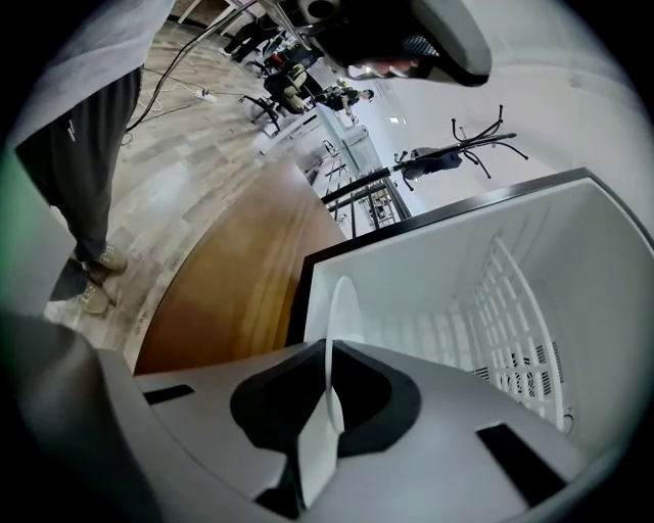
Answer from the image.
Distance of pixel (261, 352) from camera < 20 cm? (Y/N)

Y

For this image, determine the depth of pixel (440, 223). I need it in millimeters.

125 mm

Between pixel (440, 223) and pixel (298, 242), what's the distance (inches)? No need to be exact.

8 in

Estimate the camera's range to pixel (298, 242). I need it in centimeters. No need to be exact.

26 cm

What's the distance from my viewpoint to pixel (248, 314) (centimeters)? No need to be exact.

15 cm

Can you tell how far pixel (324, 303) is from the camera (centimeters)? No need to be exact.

17 cm

